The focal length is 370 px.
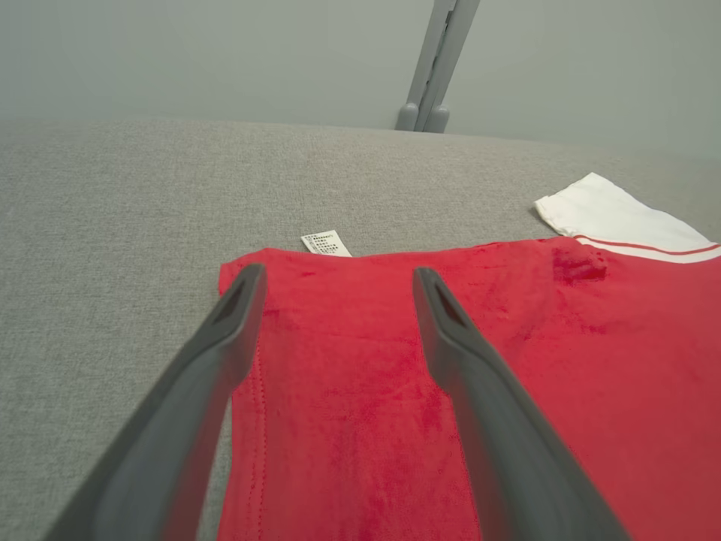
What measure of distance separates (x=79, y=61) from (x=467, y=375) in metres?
0.771

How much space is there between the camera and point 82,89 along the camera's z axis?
57.9 centimetres

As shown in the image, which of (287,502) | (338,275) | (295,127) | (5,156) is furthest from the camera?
(295,127)

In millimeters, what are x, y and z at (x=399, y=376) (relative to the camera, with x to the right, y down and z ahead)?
(19, 54, 190)

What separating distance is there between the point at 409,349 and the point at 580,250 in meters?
0.140

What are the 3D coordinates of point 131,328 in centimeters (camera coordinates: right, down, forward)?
(-12.0, 3.1, 18.3)

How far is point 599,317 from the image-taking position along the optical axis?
0.248 metres

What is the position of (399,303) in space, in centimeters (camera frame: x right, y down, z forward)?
(2.2, 1.9, 21.3)

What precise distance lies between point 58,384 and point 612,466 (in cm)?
27.2

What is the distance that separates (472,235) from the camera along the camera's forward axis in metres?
0.282

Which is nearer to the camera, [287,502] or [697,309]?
[287,502]

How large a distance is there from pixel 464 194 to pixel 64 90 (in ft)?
2.295

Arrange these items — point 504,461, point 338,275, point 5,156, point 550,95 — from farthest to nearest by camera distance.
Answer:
point 550,95, point 5,156, point 338,275, point 504,461

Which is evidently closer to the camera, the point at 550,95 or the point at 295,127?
the point at 295,127

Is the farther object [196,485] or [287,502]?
[287,502]

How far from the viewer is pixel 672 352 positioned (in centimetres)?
24.2

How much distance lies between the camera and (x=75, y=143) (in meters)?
0.277

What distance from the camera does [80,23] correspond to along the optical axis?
508 millimetres

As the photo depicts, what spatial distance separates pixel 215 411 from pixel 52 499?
132 millimetres

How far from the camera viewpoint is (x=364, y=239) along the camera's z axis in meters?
0.257

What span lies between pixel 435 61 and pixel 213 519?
2.520 ft

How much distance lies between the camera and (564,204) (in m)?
0.333

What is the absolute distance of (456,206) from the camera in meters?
0.305
